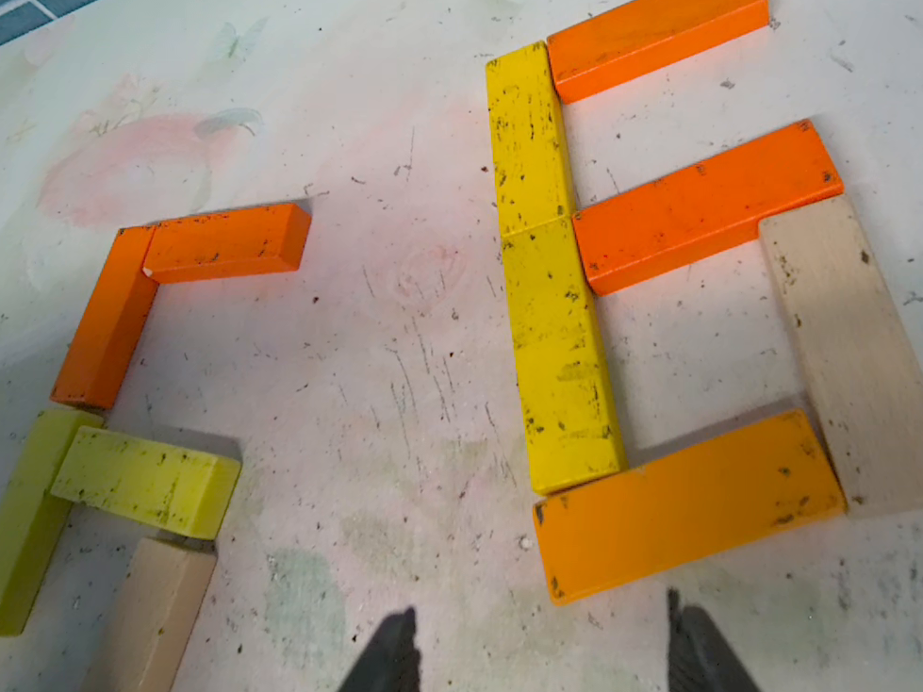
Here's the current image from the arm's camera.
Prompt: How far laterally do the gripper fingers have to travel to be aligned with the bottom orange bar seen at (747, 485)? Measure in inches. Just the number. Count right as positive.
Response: 2.5

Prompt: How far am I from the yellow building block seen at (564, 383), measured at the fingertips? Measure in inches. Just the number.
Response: 4.7

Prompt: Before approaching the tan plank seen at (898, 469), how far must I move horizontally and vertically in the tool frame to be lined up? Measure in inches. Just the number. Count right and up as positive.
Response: 3.9, -1.3

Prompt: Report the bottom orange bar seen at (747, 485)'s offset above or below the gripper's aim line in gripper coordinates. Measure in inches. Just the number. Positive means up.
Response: -1.7

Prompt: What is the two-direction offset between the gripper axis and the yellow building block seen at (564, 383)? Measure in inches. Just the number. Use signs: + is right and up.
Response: 0.5, -1.6

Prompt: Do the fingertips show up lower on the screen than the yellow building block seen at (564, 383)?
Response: yes

